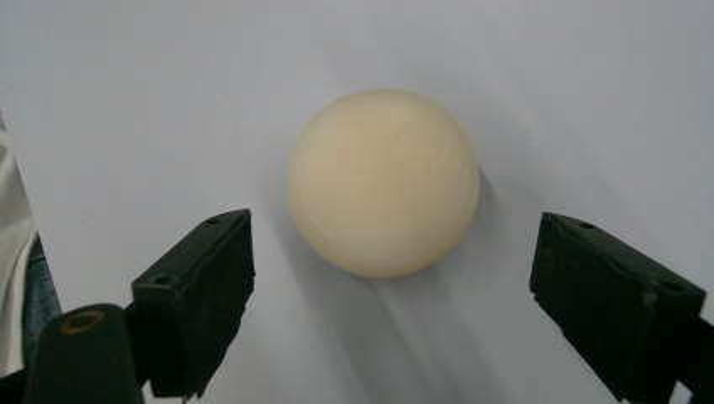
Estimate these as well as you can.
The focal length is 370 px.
How wide is the cream round soap bar, so I know how far to open the claw (mm)? A rough figure will do. Reply in plain English. -> Approximately 65mm.
